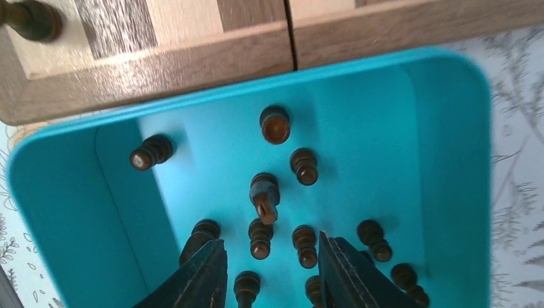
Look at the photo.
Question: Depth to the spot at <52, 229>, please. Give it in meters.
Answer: The depth is 0.115m.

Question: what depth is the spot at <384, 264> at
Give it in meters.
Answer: The camera is 0.180m from the spot at <384, 264>.

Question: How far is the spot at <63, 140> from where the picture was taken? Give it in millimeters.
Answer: 128mm from the camera.

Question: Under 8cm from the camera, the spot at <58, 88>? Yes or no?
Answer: No

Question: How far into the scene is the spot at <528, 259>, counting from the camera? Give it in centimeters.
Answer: Looks like 18.4cm.

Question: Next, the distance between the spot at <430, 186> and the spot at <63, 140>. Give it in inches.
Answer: I'd say 7.5in.

